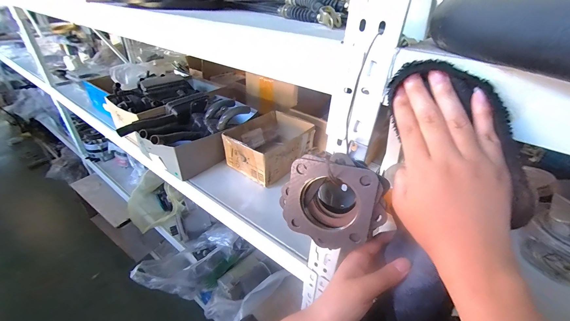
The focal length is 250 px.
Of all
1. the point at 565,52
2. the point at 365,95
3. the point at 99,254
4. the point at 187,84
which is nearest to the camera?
the point at 565,52

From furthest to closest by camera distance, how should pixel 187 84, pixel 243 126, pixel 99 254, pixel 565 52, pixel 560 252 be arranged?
1. pixel 99 254
2. pixel 187 84
3. pixel 243 126
4. pixel 560 252
5. pixel 565 52

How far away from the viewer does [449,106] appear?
19.3cm

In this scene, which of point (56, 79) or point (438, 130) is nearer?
point (438, 130)

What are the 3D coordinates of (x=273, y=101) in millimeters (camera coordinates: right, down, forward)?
(-40, -200, 837)

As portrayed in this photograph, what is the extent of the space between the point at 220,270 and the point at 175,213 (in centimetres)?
29.7

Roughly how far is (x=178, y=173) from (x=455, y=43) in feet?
1.99

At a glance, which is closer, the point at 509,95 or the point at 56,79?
the point at 509,95

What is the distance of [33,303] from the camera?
3.886 feet

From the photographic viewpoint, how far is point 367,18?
219mm

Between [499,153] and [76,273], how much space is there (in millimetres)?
1915

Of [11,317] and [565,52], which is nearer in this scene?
[565,52]

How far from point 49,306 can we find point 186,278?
3.469ft

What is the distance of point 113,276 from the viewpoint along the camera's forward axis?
139.6cm

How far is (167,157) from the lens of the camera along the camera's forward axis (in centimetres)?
59.5

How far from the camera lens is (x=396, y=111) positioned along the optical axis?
21.9 cm

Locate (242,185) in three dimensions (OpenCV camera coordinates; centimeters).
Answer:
(-10.8, 6.4, 64.0)

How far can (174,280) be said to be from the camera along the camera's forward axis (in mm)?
677

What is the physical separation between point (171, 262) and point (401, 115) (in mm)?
798

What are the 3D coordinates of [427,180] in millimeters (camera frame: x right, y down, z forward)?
(114, 16, 199)

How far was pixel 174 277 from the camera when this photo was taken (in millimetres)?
685

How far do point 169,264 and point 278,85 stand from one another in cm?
66.4

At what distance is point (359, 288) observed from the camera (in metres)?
0.25
